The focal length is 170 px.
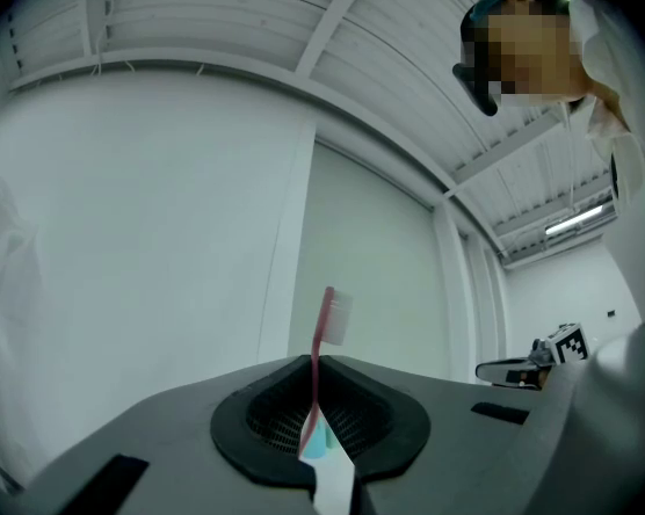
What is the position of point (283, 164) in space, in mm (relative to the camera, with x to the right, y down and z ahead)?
(-179, -451, 779)

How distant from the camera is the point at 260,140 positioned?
768 millimetres

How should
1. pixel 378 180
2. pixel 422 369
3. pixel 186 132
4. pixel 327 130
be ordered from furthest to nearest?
pixel 378 180 > pixel 327 130 > pixel 422 369 > pixel 186 132

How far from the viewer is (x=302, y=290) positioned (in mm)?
797

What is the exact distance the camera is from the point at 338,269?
94.9cm

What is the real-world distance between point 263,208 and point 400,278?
3.354 ft

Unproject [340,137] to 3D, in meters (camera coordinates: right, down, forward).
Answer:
(0.155, -0.967, 1.276)

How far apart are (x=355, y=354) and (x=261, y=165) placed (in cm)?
102.9

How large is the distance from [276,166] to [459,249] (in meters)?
1.923

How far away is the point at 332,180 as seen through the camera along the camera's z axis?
118.8 centimetres

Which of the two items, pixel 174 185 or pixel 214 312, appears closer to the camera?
pixel 214 312

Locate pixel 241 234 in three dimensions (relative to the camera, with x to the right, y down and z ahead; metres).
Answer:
(-0.279, -0.082, 0.571)

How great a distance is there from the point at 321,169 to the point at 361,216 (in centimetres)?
42.7

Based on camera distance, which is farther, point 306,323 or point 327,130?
point 327,130

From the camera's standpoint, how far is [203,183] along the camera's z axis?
1.834 feet

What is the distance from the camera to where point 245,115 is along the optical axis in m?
0.790

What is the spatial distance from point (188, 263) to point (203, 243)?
84 millimetres

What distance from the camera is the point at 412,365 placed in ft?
3.310

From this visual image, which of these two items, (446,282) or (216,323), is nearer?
(216,323)

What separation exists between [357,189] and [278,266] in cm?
98.2

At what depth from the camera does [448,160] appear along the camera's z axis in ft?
5.408

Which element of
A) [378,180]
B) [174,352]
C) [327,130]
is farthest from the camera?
[378,180]

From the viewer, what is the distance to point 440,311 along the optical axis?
4.507ft
